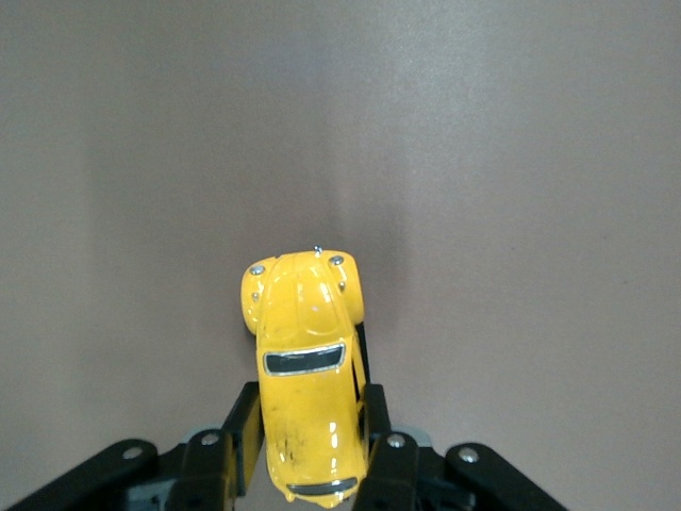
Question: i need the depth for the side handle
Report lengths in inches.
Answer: No side handle visible.

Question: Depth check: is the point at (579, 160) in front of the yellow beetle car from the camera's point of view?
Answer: No.

